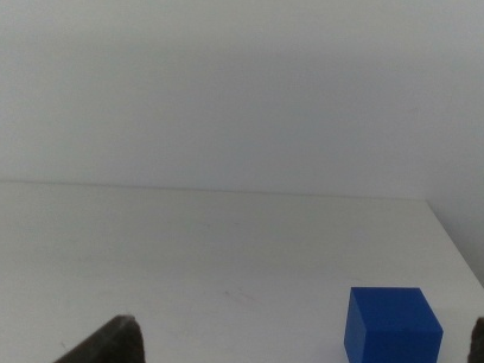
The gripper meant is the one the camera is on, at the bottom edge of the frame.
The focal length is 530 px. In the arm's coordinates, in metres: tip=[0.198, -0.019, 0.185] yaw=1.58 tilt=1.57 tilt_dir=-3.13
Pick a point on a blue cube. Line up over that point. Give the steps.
Blue cube: at (390, 337)
Where the gripper would land: below the image
Offset right in the image ≈ 0.069 m
Offset up in the image ≈ 0.186 m
Image right, in the arm's axes = (cos(yaw), sin(yaw)) = (cos(1.58), sin(1.58)) = (-0.009, 1.000)
Image up, in the arm's axes = (-sin(yaw), cos(yaw)) = (-1.000, -0.009)
Move = offset right * image right + offset up * image up = 0.069 * (-0.009, 1.000) + 0.186 * (-1.000, -0.009) = (-0.187, 0.067) m
Target = tip + move = (0.198, -0.019) + (-0.187, 0.067) = (0.011, 0.048) m
Distance to move = sqrt((-0.187)^2 + 0.067^2) = 0.199 m
Lined up before the move (within 0.02 m)? 0.199 >= 0.02, so no
